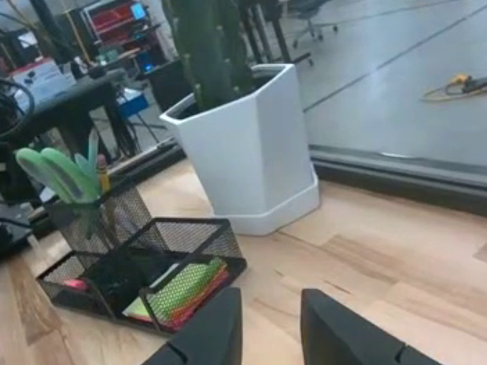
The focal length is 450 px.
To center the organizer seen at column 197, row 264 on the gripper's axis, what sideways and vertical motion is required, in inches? left by 1.5, then down by 4.5
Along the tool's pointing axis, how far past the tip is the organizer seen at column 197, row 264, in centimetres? 26.8
